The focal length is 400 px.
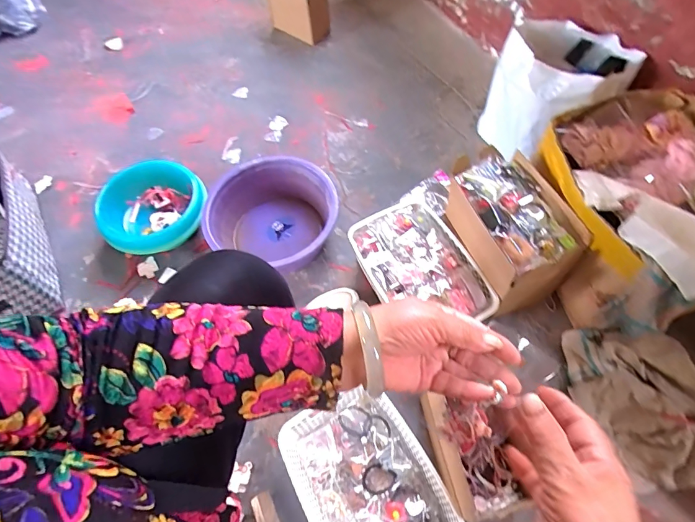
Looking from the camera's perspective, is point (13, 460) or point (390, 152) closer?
point (13, 460)

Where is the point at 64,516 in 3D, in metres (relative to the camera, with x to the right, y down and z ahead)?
(-0.144, 0.130, 0.204)

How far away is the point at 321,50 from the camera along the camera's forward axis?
1.270 metres

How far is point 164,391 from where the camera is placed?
285mm

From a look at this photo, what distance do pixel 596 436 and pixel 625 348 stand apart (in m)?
0.551

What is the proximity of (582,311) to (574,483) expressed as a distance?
2.019 feet

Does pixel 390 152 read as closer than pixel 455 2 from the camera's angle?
Yes

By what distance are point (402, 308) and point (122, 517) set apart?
0.717 ft

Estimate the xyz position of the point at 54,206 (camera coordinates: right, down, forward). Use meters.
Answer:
(-0.780, -0.146, 1.064)

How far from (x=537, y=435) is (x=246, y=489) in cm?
61.2

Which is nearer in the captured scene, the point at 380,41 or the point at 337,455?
the point at 337,455

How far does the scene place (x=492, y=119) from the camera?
1.020 m

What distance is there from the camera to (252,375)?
11.47 inches

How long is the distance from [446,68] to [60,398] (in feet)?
4.225

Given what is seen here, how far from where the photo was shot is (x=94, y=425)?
0.927 ft

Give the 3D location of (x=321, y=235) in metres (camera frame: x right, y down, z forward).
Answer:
(-0.053, -0.052, 0.821)

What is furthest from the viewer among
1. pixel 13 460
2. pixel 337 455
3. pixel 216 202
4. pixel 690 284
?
pixel 216 202

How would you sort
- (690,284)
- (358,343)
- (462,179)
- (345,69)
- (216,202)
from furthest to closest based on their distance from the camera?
(345,69), (216,202), (462,179), (690,284), (358,343)

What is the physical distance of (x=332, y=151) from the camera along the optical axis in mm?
1109

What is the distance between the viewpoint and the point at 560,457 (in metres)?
0.247

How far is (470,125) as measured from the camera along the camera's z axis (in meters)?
1.140

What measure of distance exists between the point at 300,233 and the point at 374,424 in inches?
18.48

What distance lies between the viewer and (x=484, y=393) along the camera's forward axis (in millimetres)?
304
